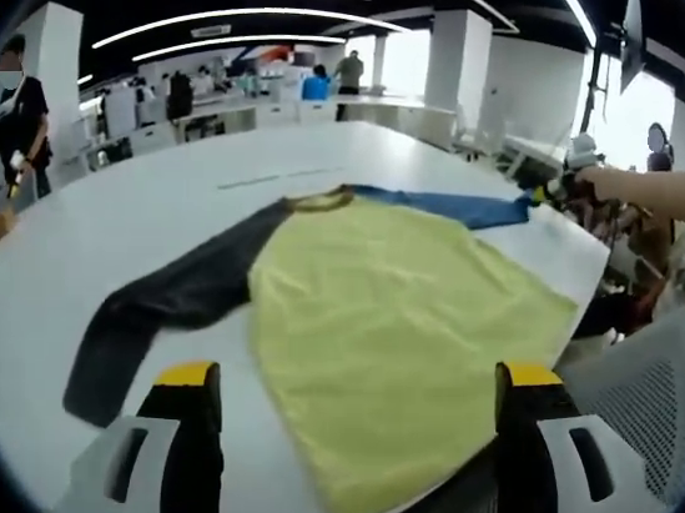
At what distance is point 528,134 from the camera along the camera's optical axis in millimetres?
2046

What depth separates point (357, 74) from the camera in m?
3.360

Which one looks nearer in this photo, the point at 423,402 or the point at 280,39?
the point at 423,402

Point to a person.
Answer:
(14,122)

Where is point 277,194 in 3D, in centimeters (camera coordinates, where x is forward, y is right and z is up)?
(47.5, -12.1, 11.6)

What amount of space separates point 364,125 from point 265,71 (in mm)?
5282

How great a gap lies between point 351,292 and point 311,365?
0.094 metres

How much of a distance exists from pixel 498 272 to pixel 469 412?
20.4cm

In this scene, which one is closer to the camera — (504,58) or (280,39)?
(504,58)

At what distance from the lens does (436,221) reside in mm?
398

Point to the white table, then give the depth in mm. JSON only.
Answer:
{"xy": [132, 210], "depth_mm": 427}

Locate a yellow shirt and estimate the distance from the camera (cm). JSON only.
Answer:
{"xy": [394, 322], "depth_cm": 24.7}

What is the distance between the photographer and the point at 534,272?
0.317 meters

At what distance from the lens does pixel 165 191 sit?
0.492 meters

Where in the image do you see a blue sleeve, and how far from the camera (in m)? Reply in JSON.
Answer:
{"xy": [458, 207], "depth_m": 0.448}

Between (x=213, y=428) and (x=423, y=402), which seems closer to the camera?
(x=213, y=428)

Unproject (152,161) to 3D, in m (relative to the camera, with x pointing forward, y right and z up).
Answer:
(0.698, -0.658, 0.322)

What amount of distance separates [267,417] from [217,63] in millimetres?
6379

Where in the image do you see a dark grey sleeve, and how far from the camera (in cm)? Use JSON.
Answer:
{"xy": [169, 310], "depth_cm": 22.7}

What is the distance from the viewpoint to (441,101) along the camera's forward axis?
3.506m

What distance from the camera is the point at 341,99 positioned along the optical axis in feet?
8.283

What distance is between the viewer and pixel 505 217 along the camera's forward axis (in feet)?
1.432

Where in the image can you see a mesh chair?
(644, 397)
